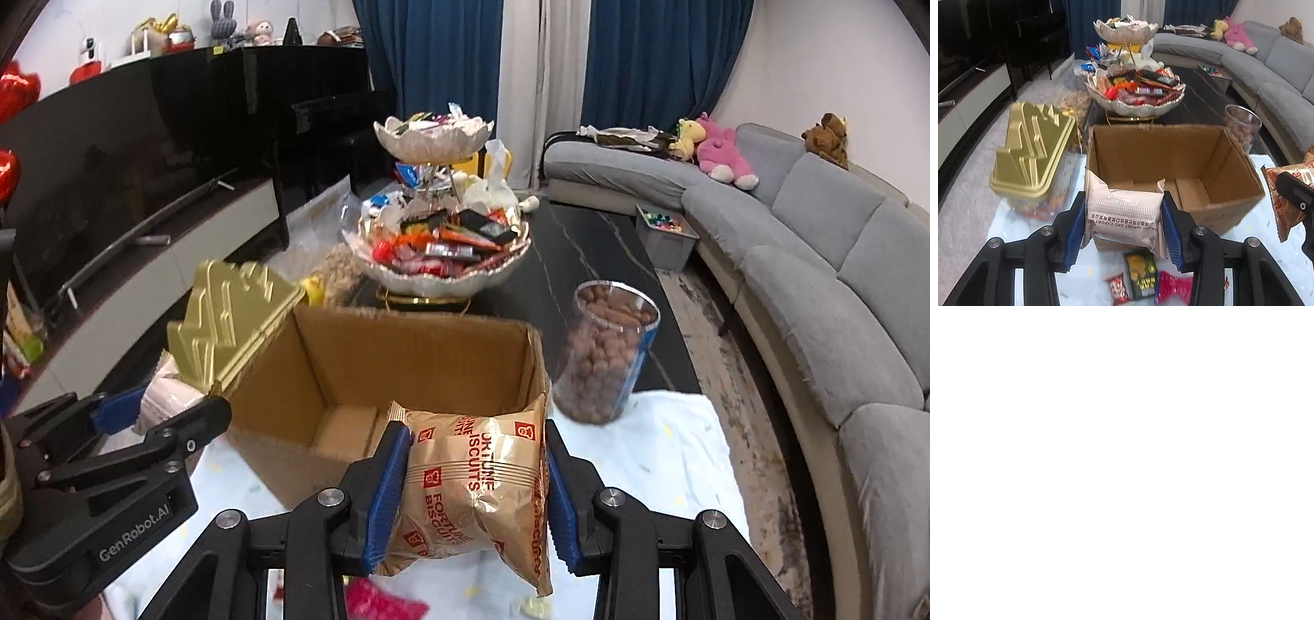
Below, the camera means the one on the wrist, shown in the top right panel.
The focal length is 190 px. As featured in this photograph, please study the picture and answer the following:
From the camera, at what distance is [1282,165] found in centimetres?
93.0

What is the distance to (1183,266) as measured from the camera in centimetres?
6.1

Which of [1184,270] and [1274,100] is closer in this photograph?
[1184,270]

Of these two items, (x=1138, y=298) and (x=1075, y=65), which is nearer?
(x=1138, y=298)

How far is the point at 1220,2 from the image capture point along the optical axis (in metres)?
1.680

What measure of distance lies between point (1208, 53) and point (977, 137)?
2.188m

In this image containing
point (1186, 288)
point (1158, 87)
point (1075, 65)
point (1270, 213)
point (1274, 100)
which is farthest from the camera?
point (1274, 100)

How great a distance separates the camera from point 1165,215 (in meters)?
0.092

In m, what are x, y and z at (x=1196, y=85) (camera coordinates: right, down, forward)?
(0.329, -0.310, 0.779)

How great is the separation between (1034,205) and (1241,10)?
10.558 feet

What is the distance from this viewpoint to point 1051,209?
30.4 cm

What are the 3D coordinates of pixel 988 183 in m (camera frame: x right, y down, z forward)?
(-0.787, 0.183, 0.837)

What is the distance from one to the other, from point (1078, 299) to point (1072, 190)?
0.220m

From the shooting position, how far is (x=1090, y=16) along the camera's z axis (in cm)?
189.9

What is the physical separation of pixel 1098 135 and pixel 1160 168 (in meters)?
0.138

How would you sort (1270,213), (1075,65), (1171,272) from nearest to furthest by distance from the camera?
1. (1171,272)
2. (1270,213)
3. (1075,65)

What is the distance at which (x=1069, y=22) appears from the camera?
1.953 metres

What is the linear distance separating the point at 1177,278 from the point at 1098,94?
0.424 meters

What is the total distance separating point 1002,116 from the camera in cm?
129.5

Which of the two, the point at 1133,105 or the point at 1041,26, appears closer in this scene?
the point at 1133,105

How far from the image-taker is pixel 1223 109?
0.644 metres

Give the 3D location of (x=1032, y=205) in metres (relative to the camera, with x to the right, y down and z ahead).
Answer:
(-0.158, 0.090, 0.278)

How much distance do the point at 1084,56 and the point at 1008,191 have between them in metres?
2.509
